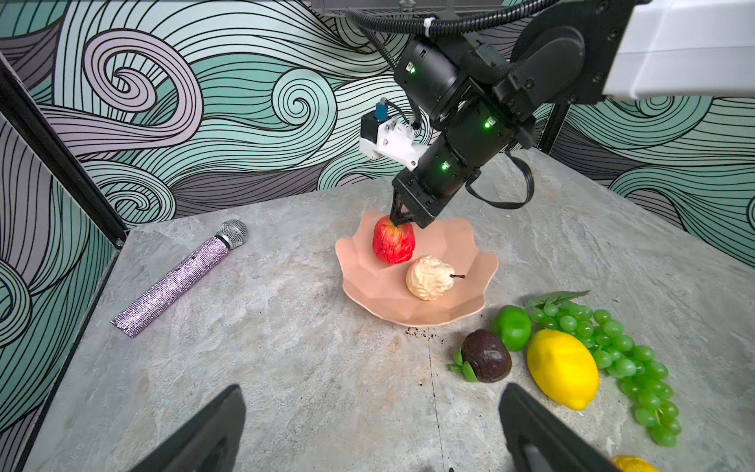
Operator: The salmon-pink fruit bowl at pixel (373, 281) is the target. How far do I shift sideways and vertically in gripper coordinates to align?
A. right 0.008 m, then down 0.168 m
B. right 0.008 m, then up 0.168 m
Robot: A
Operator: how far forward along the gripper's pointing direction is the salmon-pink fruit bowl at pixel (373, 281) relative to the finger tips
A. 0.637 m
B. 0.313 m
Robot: B
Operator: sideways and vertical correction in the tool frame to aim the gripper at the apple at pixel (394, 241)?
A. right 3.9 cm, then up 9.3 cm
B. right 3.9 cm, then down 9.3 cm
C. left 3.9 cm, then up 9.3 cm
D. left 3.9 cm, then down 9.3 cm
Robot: B
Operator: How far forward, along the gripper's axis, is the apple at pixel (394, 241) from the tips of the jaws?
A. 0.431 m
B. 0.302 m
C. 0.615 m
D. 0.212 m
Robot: B
